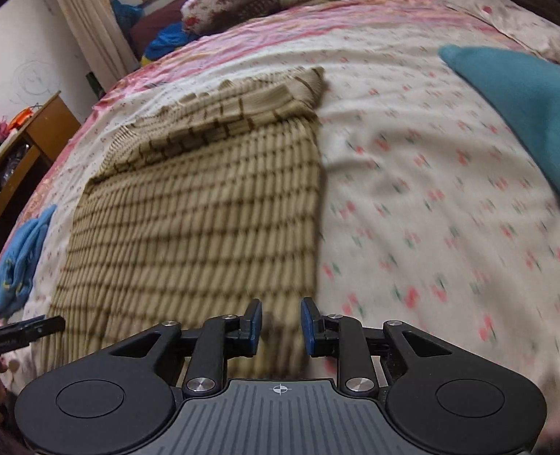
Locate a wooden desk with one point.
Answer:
[34, 141]

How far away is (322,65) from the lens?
0.399m

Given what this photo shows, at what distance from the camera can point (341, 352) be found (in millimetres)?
70

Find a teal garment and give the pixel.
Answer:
(524, 105)

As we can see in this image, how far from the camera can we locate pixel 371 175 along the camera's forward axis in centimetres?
21.9

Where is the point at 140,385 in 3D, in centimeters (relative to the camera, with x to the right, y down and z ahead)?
(-3.3, 3.7, 5.0)

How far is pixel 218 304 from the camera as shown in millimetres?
182

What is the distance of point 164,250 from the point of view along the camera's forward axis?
0.230 metres

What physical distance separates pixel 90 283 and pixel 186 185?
0.491 feet

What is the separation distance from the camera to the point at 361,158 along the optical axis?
9.02 inches

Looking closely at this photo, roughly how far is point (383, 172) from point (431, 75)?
22.2 cm

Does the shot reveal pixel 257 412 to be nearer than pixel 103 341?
Yes

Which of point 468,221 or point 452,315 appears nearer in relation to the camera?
point 452,315

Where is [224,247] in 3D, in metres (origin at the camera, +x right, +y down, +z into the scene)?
(-0.044, 0.015, 0.210)

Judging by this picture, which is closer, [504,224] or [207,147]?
[504,224]

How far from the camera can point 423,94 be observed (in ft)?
0.876

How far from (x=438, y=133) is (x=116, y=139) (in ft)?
1.590

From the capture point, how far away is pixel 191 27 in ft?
4.171

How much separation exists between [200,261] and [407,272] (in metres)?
0.155
